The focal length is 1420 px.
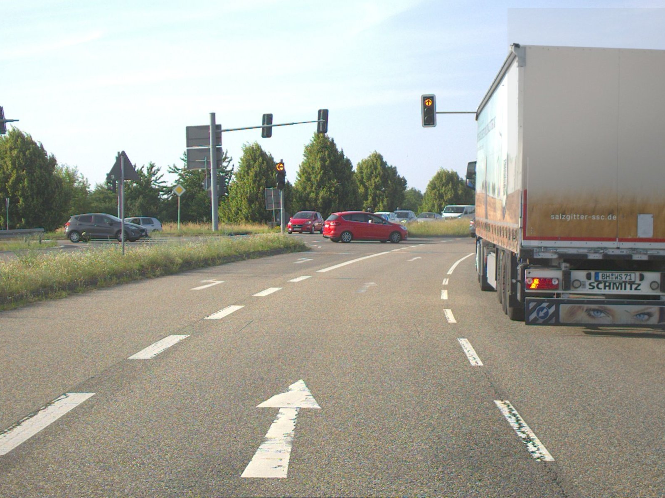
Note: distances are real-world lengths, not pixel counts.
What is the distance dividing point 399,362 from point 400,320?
20.2ft

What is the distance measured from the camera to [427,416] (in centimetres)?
1115

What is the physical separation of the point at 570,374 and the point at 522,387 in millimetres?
1439

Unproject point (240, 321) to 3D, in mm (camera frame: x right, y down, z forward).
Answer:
(-1327, 1037, 20511)

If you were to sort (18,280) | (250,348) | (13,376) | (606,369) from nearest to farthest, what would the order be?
(13,376) → (606,369) → (250,348) → (18,280)

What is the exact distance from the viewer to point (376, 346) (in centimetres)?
1686

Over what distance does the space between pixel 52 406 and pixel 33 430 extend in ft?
4.33

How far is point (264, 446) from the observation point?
31.2 feet

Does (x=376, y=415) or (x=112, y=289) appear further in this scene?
(x=112, y=289)

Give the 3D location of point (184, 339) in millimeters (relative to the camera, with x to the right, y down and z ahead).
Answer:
(-1808, 1103, 17346)

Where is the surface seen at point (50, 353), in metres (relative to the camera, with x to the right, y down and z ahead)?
(-3.09, 1.14, 15.57)

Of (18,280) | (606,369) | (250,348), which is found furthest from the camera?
(18,280)

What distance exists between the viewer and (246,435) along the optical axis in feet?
32.8

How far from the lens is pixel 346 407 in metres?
11.5

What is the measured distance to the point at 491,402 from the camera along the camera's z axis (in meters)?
11.9

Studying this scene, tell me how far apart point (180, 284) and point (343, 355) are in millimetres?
15138

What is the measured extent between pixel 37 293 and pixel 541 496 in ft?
56.2

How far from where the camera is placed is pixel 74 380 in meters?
13.1

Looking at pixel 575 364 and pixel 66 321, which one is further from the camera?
pixel 66 321

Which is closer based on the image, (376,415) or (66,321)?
(376,415)

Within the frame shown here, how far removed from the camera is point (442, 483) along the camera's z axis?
8.25 meters

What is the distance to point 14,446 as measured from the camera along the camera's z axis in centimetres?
942

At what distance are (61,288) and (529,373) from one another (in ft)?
45.0
